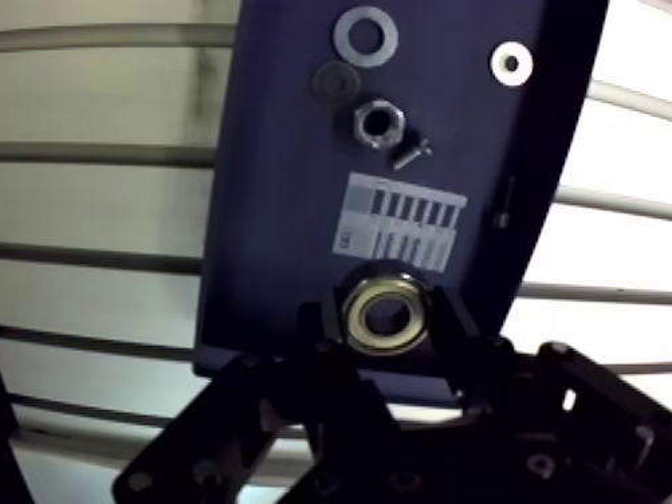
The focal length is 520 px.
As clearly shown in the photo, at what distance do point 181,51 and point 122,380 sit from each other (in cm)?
16.8

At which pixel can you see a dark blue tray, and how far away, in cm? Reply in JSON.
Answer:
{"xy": [281, 201], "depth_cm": 20.5}

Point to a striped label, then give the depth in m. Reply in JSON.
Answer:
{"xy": [400, 220], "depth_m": 0.211}

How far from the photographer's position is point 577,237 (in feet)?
0.75

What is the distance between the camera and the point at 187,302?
230mm

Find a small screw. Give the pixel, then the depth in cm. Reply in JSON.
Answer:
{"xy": [408, 154], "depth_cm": 19.3}

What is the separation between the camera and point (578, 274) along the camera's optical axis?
0.776ft

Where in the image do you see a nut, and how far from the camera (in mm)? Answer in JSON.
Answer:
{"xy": [381, 125], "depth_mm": 187}

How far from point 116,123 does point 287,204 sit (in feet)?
0.26

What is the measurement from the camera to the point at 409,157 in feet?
0.64

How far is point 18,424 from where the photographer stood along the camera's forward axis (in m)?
0.26

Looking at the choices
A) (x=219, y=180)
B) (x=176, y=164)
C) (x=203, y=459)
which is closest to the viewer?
(x=203, y=459)

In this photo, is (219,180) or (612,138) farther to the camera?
(612,138)

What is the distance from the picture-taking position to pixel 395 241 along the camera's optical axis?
0.21m

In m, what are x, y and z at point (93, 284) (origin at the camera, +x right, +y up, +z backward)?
(-0.114, -0.015, -0.223)

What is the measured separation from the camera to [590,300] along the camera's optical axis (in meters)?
0.25

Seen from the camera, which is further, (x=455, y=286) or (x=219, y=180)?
(x=455, y=286)

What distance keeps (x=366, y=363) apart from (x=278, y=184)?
8.5cm

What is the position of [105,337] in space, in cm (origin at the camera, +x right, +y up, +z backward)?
(-11.4, -4.2, -23.5)

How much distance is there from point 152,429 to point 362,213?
0.17 metres

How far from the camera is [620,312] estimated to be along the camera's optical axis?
25.0cm
